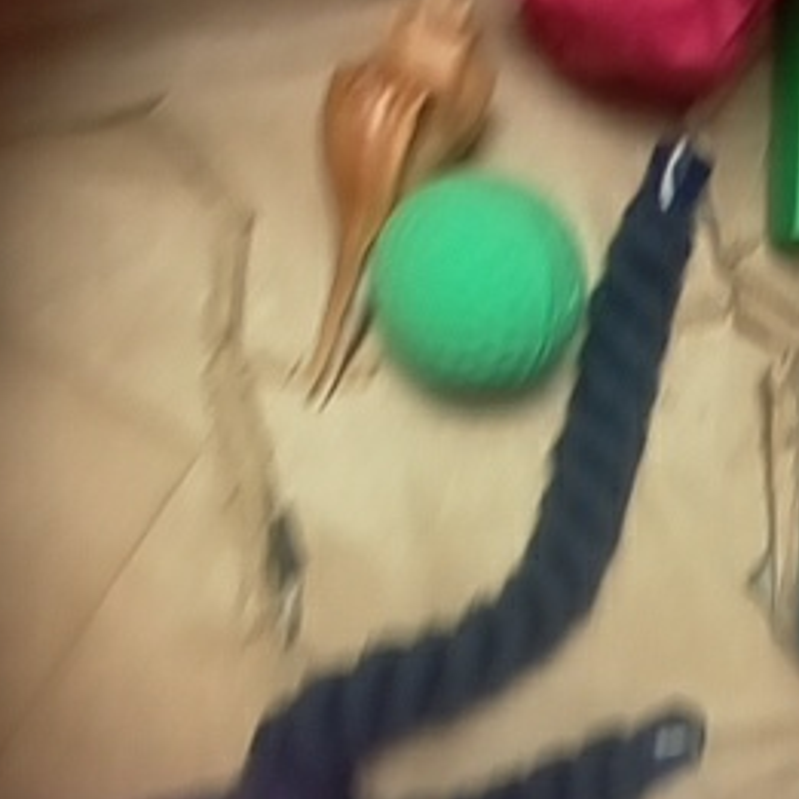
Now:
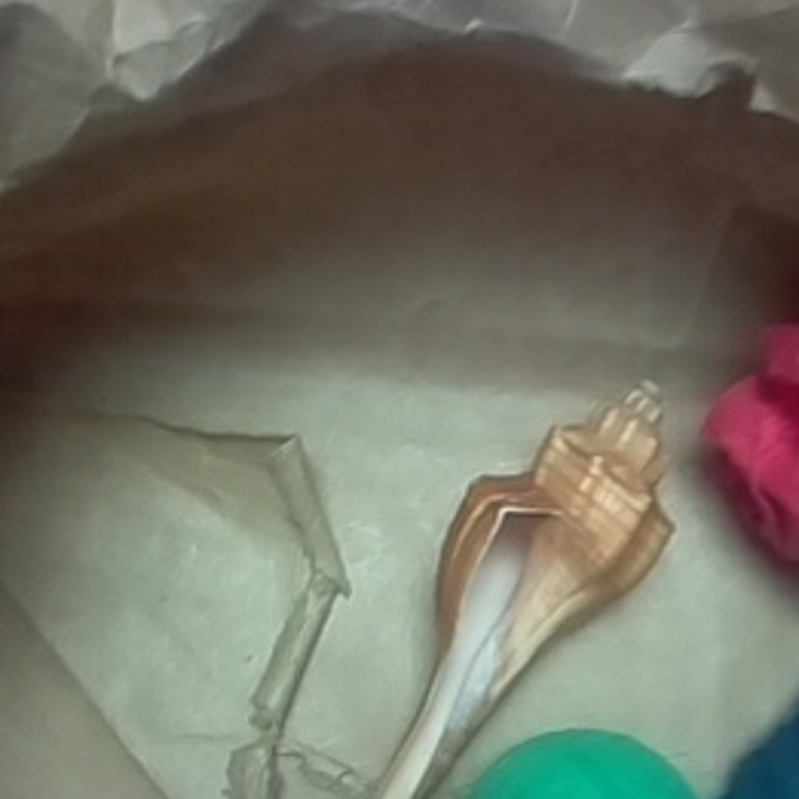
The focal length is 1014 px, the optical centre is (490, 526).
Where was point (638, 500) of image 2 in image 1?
[458, 47]
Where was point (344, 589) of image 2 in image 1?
[255, 217]
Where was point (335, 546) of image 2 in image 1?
[237, 185]
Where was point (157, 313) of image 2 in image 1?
[28, 39]
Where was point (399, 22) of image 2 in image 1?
out of view
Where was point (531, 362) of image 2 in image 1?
out of view
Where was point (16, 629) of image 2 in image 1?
out of view
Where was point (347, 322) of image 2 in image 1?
out of view
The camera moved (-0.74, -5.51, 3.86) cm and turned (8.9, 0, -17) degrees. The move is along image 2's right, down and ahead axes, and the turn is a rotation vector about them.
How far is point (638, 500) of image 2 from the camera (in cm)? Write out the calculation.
In image 1: (458, 47)
Lens distortion: small
Without the rotation = (458, 47) rotated by (-8.9, 0, 17) degrees = (571, 236)
Parallax in y = 236 - 500 = -264 px
Pixels from centre = 236 - 526 = -290 px
Depth = (focal length * move down - pixels from centre * move ahead) / parallax = (1014 * (-5.51) - (-290) * 3.86) / (-264) = (-5587.14 - (-1119.4)) / (-264) = -4467.74 / (-264) = 16.9 cm
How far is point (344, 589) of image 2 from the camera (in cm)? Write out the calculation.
In image 1: (255, 217)
Lens distortion: small
Without the rotation = (255, 217) rotated by (-8.9, 0, 17) degrees = (338, 328)
Parallax in y = 328 - 589 = -261 px
Pixels from centre = 328 - 526 = -198 px
Depth = (focal length * move down - pixels from centre * move ahead) / parallax = (1014 * (-5.51) - (-198) * 3.86) / (-261) = (-5587.14 - (-764.28)) / (-261) = -4822.86 / (-261) = 18.5 cm
